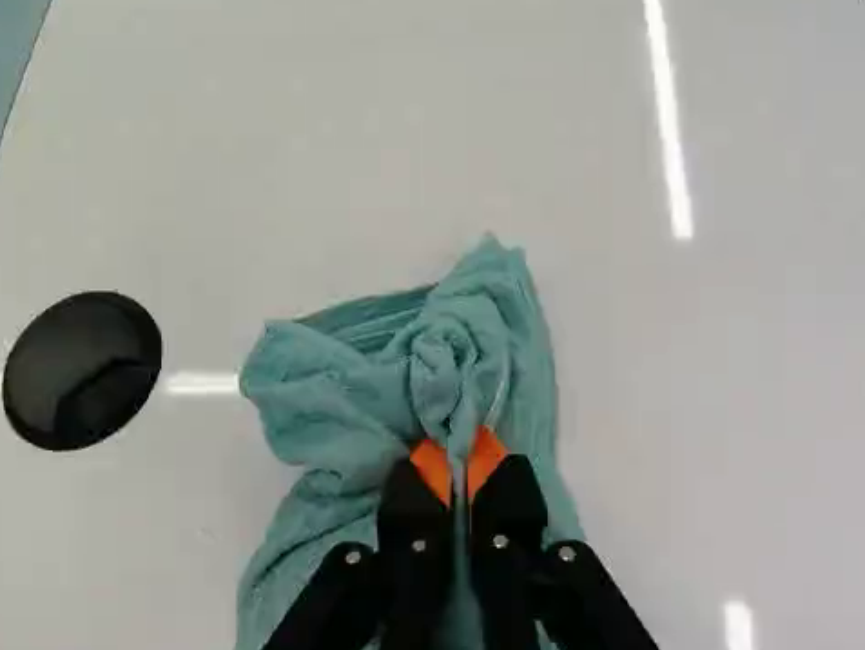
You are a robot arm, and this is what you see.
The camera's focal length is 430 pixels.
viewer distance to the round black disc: 23.2 cm
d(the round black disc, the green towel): 16.5 cm
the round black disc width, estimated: 9.0 cm
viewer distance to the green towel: 17.2 cm
